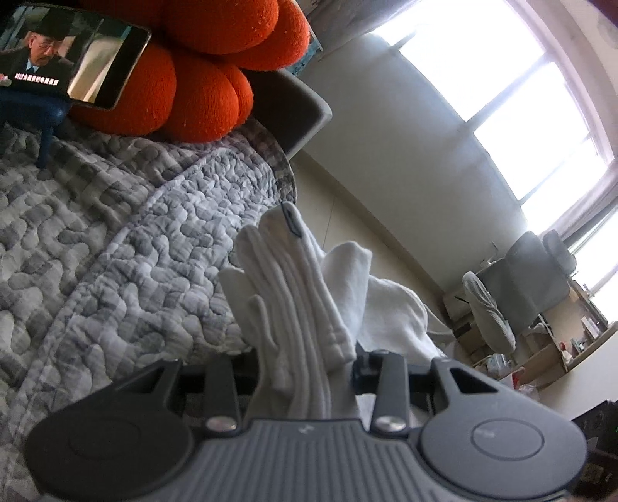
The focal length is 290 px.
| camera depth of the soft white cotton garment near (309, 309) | 11.6 cm |
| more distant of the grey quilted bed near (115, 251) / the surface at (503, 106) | the surface at (503, 106) |
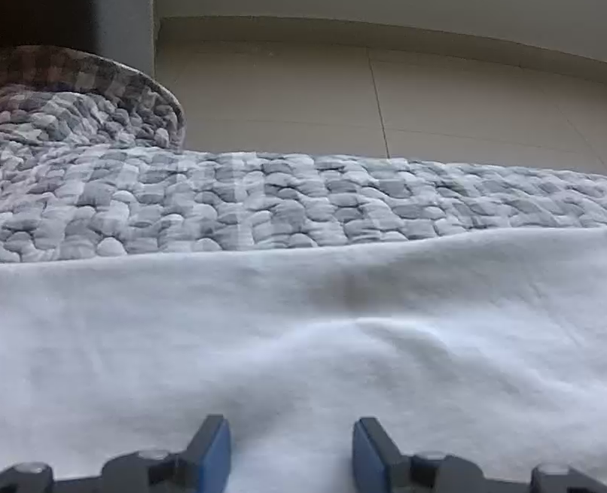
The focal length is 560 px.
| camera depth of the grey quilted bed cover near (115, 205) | 28.5 cm |
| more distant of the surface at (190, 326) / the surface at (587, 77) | the surface at (587, 77) |
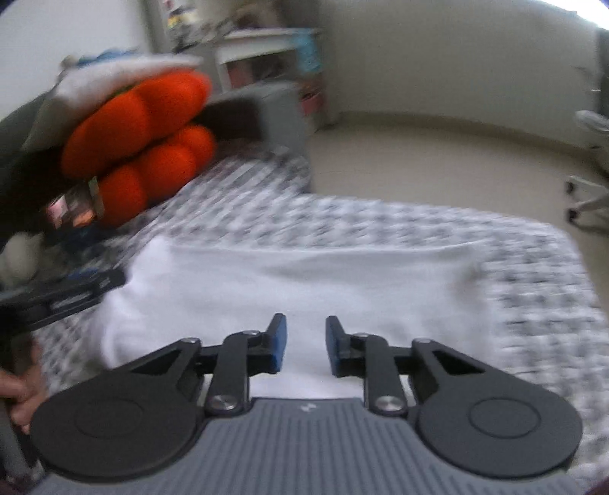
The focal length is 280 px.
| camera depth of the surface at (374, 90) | 170.1 cm |
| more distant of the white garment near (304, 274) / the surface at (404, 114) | the surface at (404, 114) |
